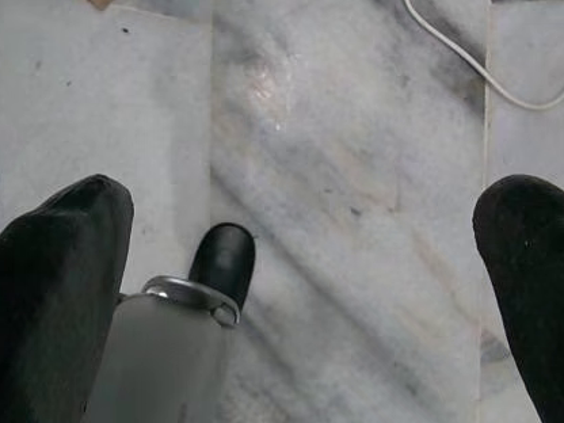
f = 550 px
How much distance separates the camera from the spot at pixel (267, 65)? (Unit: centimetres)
62.6 cm
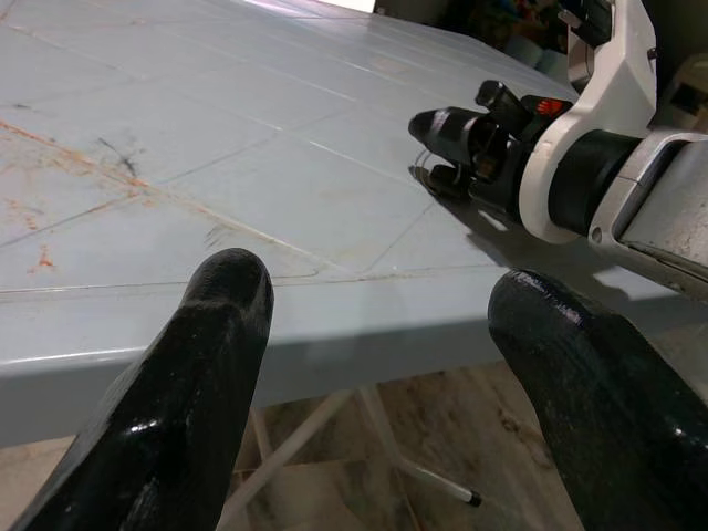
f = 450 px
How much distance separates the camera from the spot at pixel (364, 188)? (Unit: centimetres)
27.2 cm
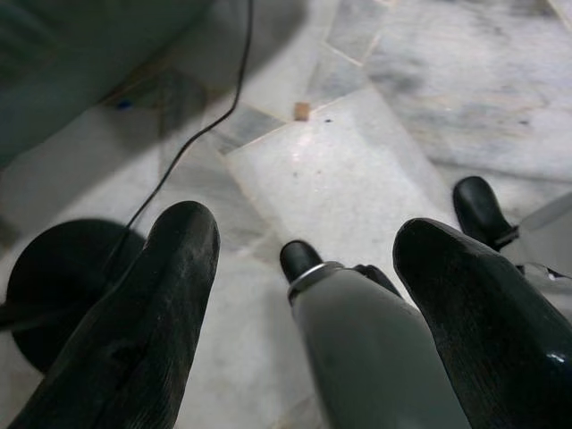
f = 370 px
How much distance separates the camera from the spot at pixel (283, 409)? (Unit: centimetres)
63.1 cm
